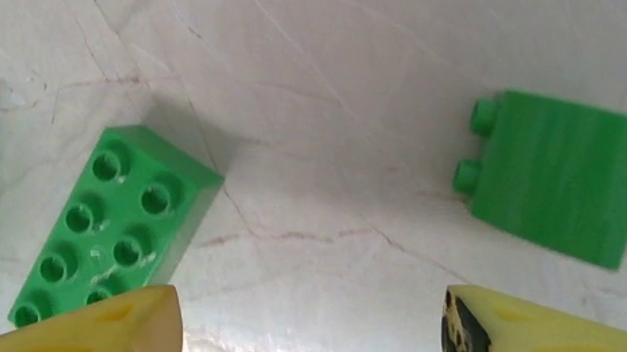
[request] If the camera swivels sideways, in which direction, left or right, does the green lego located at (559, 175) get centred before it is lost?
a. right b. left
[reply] a. right
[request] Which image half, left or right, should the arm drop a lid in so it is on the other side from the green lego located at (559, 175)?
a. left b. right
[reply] a. left
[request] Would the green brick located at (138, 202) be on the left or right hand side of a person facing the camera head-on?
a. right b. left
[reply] a. right
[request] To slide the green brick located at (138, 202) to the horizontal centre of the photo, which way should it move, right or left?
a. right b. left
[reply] a. right
